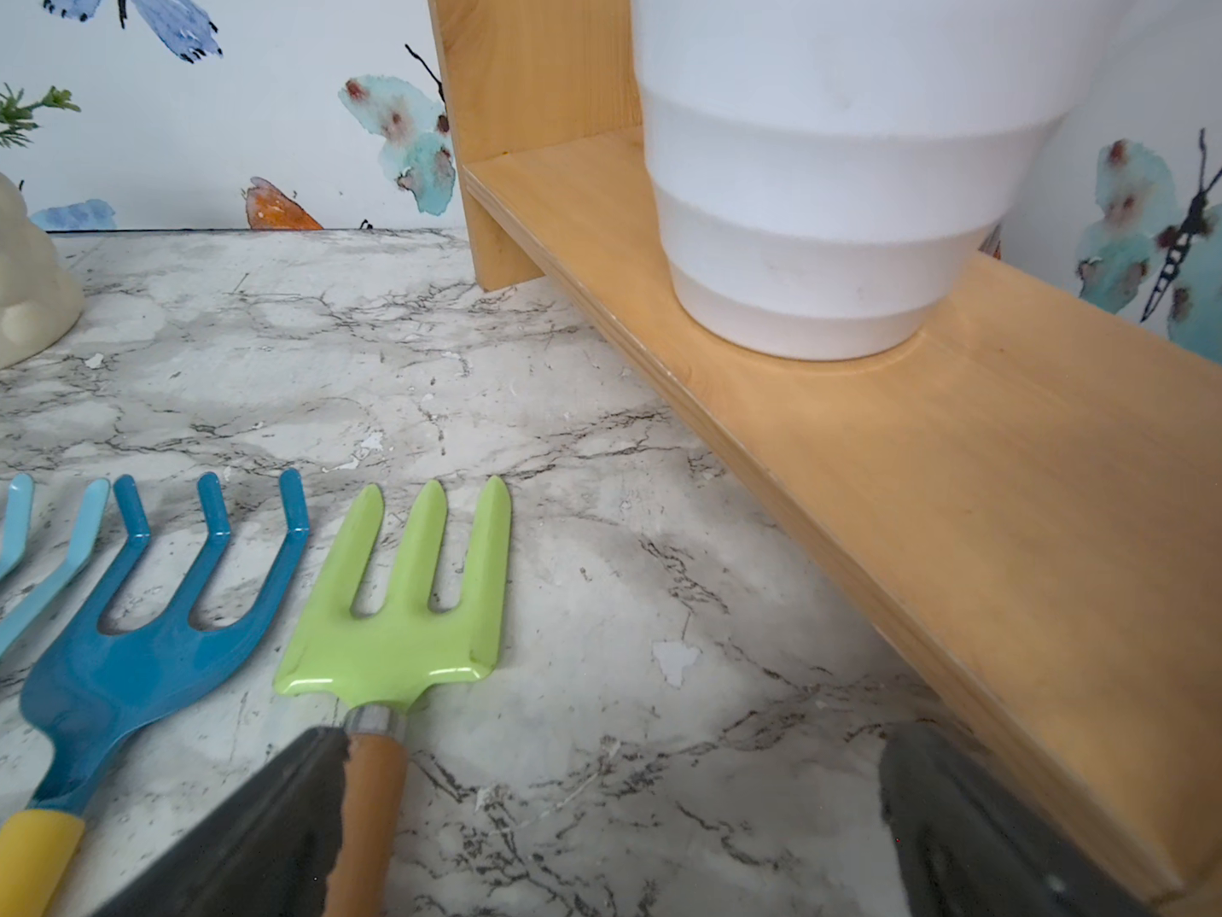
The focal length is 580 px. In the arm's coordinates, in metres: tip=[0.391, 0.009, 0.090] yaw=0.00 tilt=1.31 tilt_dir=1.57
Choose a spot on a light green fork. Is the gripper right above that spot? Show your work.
Light green fork: at (409, 621)
Spot straight below the gripper: (600, 901)
Offset right in the picture: about -0.066 m
Offset up in the picture: about 0.069 m
Picture right, in the arm's axes = (cos(yaw), sin(yaw)) = (cos(0.00), sin(0.00)) = (1.000, 0.000)
Picture up, in the arm's axes = (-sin(yaw), cos(yaw)) = (0.000, 1.000)
Move = offset right * picture right + offset up * picture up = -0.066 * (1.000, 0.000) + 0.069 * (0.000, 1.000) = (-0.066, 0.069) m
Target = tip + move = (0.391, 0.009) + (-0.066, 0.069) = (0.325, 0.078) m
Distance to move = sqrt((-0.066)^2 + 0.069^2) = 0.095 m
Lined up (within 0.02 m)? 0.095 >= 0.02, so no
